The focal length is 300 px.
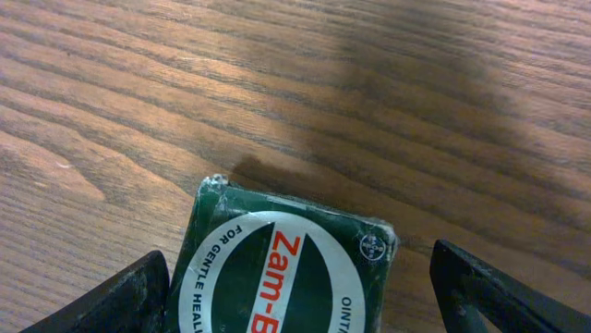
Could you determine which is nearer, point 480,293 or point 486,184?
point 480,293

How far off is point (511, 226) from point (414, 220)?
0.109ft

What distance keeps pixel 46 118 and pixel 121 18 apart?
0.057 m

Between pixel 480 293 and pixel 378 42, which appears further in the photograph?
pixel 378 42

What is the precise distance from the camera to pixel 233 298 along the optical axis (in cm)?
8.5

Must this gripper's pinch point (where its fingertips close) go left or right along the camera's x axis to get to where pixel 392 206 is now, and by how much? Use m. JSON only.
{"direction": "right", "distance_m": 0.037}

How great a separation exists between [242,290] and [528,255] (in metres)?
0.097

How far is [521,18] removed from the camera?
0.391 feet

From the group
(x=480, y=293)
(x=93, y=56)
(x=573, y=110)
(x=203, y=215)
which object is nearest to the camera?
(x=480, y=293)

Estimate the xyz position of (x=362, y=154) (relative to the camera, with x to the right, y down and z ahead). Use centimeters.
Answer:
(2.7, -0.4, 11.4)

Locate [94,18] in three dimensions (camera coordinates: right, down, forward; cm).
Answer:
(-9.4, -7.0, 14.1)

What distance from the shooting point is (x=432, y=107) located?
0.379 ft

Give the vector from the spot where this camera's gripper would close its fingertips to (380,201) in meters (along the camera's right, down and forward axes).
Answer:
(0.033, -0.022, 0.016)

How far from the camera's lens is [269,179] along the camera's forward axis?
0.116 m

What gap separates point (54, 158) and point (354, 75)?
5.19 inches

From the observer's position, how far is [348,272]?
8.4 cm

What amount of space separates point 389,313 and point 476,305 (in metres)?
0.042

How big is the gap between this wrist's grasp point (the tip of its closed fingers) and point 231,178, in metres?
0.044

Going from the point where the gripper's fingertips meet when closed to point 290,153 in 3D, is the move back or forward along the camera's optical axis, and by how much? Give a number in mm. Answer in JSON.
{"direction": "forward", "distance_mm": 23}

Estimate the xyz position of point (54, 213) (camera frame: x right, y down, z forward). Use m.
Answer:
(-0.098, 0.020, 0.123)

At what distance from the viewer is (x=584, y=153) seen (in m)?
0.107

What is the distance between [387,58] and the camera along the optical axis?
0.121 metres

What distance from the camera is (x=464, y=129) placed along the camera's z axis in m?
0.112

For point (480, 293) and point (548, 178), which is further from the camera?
point (548, 178)

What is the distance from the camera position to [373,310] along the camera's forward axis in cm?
8.2

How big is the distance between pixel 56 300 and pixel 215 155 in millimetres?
83

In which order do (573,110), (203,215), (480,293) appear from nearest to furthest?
1. (480,293)
2. (203,215)
3. (573,110)
